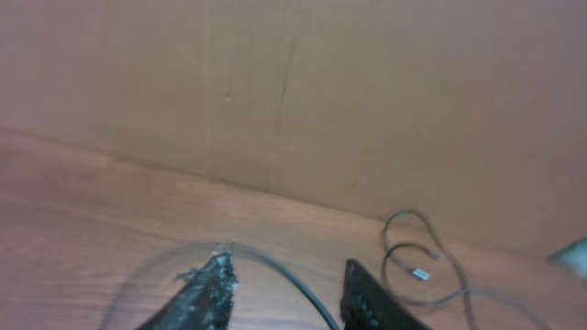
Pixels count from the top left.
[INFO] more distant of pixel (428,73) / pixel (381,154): pixel (381,154)
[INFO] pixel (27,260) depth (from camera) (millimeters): 505
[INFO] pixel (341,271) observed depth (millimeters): 577
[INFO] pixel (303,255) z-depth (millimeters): 590
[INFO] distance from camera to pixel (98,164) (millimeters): 674
